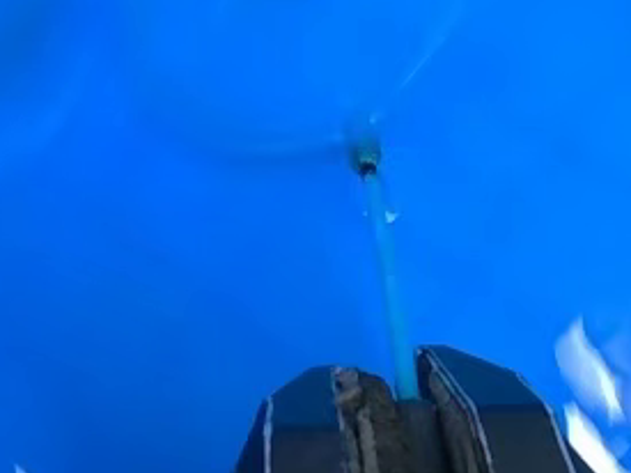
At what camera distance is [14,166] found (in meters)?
0.17

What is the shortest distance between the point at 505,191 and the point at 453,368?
0.240ft

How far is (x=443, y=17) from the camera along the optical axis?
164 millimetres

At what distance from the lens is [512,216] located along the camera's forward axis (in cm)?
14.9

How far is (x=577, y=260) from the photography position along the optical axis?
0.475 ft

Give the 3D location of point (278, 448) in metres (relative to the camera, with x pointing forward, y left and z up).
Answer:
(0.071, 0.003, -0.017)

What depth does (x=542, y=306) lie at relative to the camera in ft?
0.47

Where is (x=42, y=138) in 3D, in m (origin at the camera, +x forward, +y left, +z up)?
(0.173, 0.052, 0.018)

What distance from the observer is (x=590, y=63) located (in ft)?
0.51

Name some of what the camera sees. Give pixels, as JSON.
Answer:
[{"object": "net", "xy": [388, 269]}]

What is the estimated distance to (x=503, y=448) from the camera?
6.9 centimetres

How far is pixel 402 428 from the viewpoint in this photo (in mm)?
76
